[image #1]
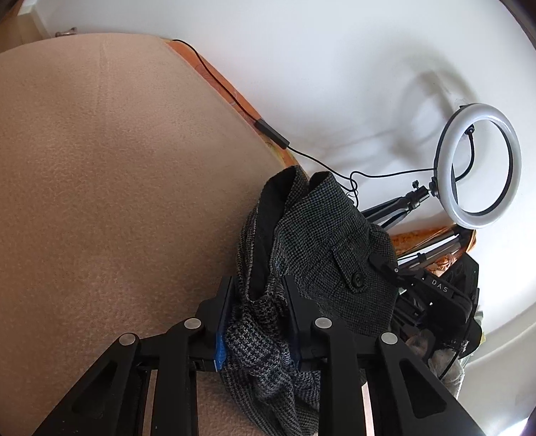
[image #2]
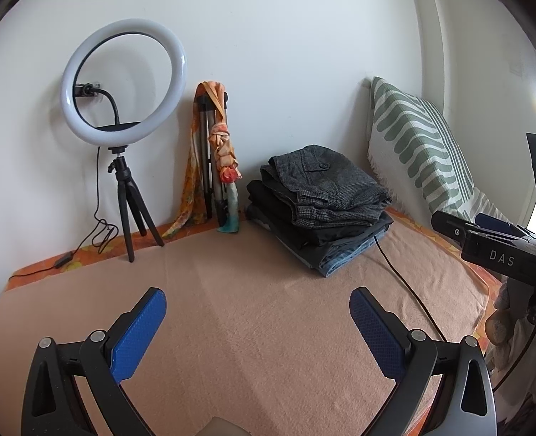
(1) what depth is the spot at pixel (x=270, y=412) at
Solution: Around 16.8 cm.
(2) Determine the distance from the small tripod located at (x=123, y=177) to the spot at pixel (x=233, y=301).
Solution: About 29.7 cm.
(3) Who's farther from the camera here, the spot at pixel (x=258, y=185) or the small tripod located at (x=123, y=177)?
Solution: The spot at pixel (x=258, y=185), by depth.
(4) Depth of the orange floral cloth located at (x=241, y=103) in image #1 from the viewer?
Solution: That's 35.0 cm.
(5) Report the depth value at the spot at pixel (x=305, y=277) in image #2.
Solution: 36.1 cm from the camera.
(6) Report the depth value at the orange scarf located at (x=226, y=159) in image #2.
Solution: Close to 41.2 cm.
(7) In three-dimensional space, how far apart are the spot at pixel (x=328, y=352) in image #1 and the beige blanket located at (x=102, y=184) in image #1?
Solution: Looks like 14.1 cm.
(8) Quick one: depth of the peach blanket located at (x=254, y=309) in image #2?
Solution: It's 30.3 cm away.
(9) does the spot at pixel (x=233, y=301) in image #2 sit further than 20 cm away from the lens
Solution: Yep
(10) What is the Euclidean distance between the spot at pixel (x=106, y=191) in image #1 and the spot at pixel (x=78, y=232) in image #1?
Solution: Just about 3.2 cm.
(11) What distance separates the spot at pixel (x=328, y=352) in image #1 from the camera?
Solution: Its depth is about 5.9 cm.
